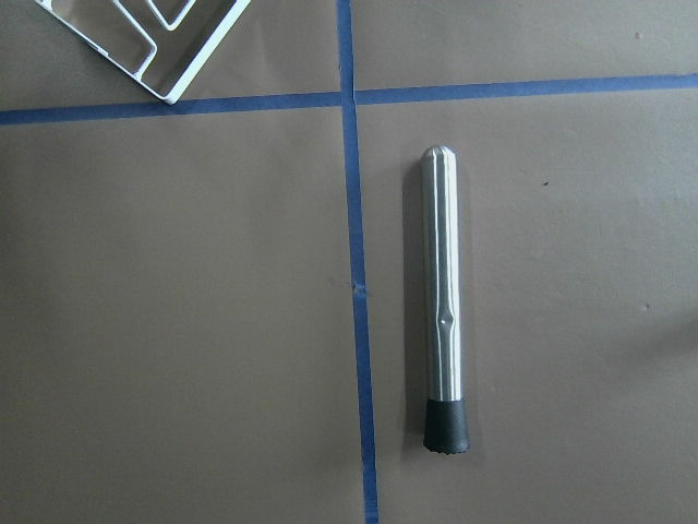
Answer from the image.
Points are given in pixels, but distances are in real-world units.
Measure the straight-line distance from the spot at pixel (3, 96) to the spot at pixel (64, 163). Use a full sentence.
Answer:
In the real scene, the spot at pixel (3, 96) and the spot at pixel (64, 163) are separated by 62 millimetres, point to point.
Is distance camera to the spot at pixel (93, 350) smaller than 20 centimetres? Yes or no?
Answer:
No.
